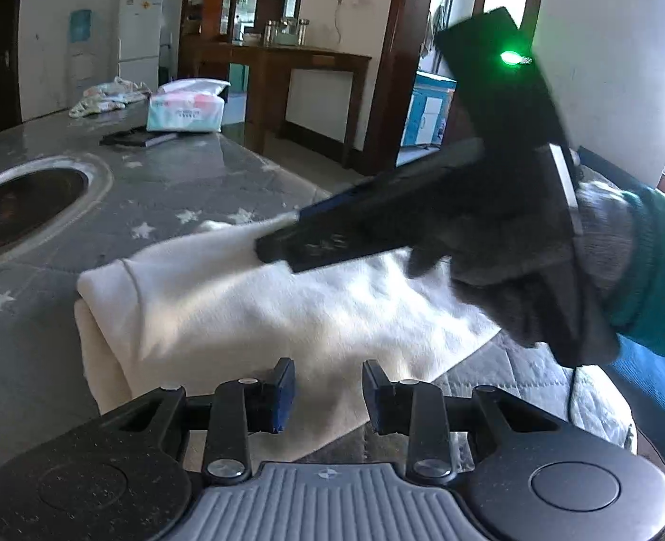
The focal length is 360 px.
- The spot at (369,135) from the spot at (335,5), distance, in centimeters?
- 95 cm.
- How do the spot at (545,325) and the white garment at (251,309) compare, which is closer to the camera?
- The spot at (545,325).
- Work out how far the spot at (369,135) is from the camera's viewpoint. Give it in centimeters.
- 211 cm.
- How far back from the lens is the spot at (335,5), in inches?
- 73 in.
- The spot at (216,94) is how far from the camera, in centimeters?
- 50 cm.
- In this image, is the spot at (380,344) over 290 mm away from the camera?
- No.
